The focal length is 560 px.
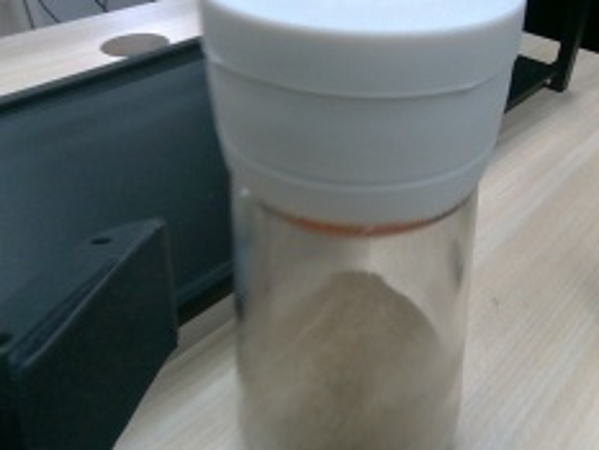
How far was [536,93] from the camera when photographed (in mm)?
373

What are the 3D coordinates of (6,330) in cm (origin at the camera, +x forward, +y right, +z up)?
(6.7, -3.2, -1.2)

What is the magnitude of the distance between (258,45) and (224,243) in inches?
6.25

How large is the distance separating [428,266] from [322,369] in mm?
34

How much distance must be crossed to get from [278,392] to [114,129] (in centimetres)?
22.7

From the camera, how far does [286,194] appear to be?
0.103 metres

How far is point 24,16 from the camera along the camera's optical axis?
153.6 cm

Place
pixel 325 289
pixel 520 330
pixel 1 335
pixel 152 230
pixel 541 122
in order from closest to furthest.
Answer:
1. pixel 1 335
2. pixel 152 230
3. pixel 325 289
4. pixel 520 330
5. pixel 541 122

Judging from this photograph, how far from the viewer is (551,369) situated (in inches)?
7.43

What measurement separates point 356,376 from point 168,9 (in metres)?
0.473

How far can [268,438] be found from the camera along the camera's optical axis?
151mm

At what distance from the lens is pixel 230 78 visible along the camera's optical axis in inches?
3.84

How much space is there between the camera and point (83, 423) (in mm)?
75

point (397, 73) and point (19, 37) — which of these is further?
point (19, 37)

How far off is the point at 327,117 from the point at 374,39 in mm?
15

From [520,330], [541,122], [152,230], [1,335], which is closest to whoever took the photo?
[1,335]

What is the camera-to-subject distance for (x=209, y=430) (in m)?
0.177

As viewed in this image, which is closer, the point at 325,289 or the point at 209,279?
the point at 325,289

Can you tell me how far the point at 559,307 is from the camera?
0.212 metres

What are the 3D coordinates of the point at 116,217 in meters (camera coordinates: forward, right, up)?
(0.259, -0.079, 0.004)

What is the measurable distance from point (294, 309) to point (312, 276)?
1.1 cm

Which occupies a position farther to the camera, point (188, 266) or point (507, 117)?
point (507, 117)

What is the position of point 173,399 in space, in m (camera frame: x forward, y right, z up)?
(0.187, -0.039, -0.055)
